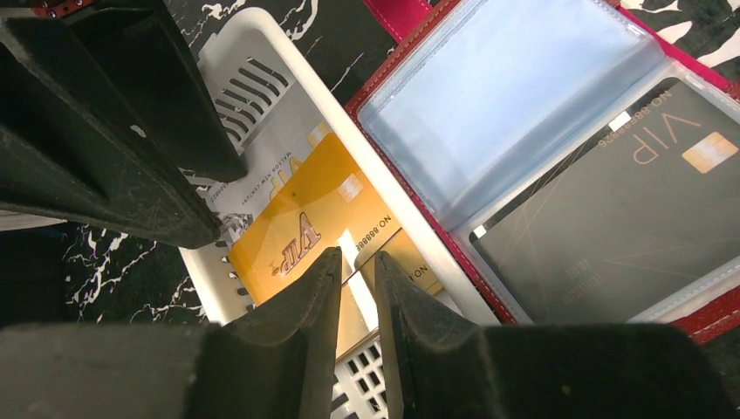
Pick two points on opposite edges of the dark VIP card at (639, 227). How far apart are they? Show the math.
Physical span ≈ 5.4 cm
Endpoints: (578, 149), (685, 286)
Apparent span = √((685 - 578)² + (286 - 149)²) = 174 px
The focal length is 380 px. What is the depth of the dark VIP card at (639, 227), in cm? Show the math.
Distance = focal length · physical span / apparent span = 380 · 5.4 / 174 = 11.8 cm
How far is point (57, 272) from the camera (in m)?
0.321
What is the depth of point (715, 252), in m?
0.113
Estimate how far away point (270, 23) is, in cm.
16.4
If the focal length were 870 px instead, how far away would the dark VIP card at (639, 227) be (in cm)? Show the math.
Distance = focal length · physical span / apparent span = 870 · 5.4 / 174 = 27.0 cm
